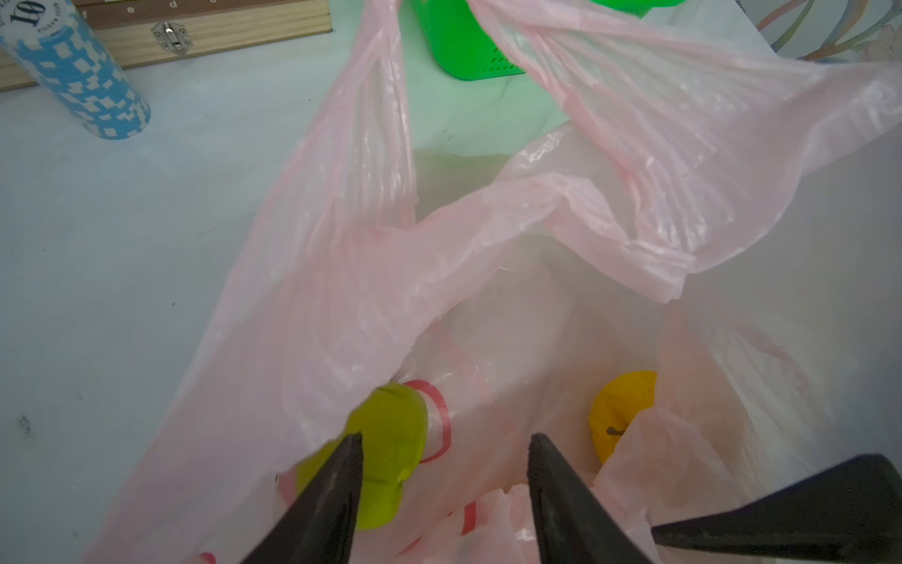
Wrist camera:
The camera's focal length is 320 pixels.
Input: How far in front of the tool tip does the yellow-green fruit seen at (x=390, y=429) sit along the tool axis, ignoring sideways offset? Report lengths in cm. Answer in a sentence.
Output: Along the gripper's pointing direction, the yellow-green fruit seen at (x=390, y=429) lies ahead of the fingertips by 4.7 centimetres.
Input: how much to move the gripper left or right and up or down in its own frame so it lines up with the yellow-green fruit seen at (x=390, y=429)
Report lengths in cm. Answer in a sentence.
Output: To line the gripper up with the yellow-green fruit seen at (x=390, y=429) in its own frame, it should move 2.6 centimetres to the left and 4.7 centimetres down.
